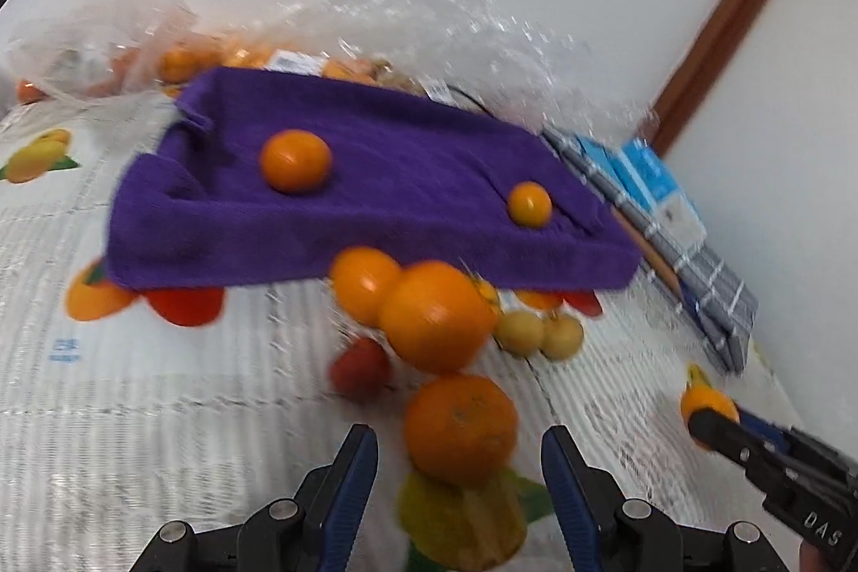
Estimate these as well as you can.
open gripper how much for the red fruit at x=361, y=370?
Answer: Approximately 0.9 inches.
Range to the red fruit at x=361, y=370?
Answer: Approximately 5.3 inches.
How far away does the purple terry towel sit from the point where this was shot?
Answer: Approximately 10.6 inches.
